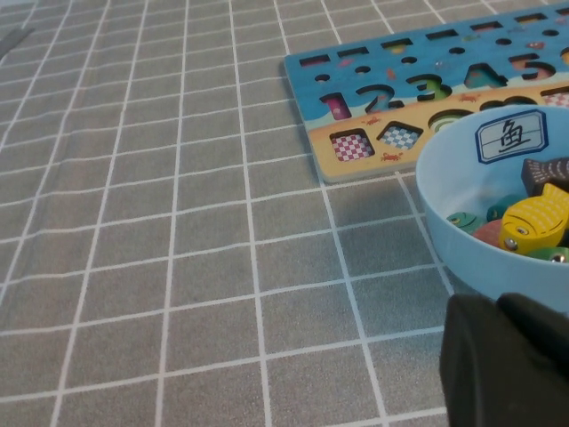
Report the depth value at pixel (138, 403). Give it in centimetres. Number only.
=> 24.8
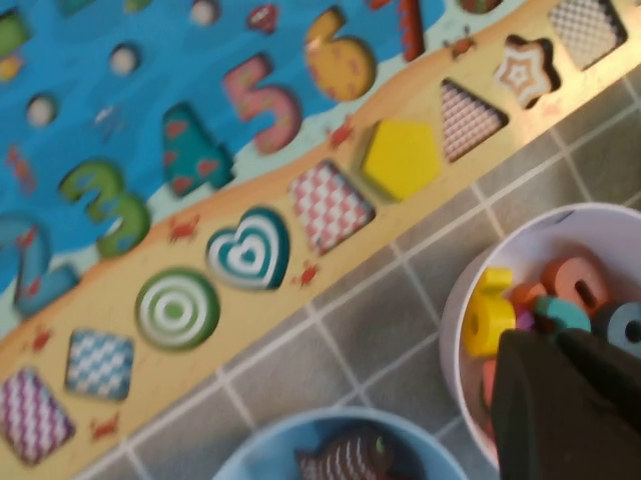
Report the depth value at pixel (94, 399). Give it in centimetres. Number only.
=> 25.6
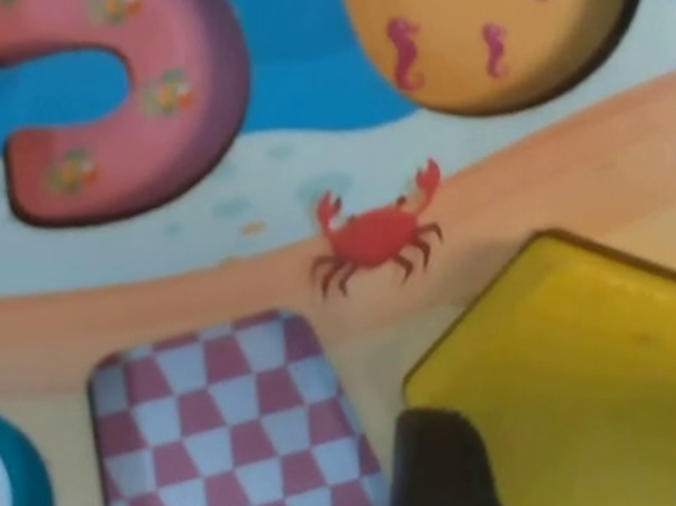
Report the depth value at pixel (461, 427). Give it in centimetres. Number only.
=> 10.9
